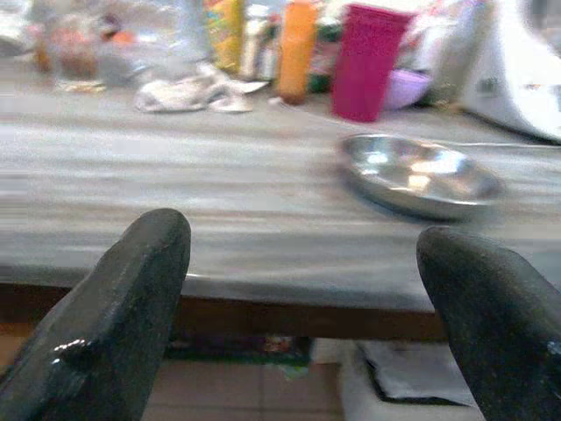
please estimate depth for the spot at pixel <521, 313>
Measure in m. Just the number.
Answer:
0.061
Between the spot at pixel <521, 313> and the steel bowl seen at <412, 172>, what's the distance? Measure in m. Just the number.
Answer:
0.308
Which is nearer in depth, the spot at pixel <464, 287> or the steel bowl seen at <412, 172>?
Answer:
spot at pixel <464, 287>
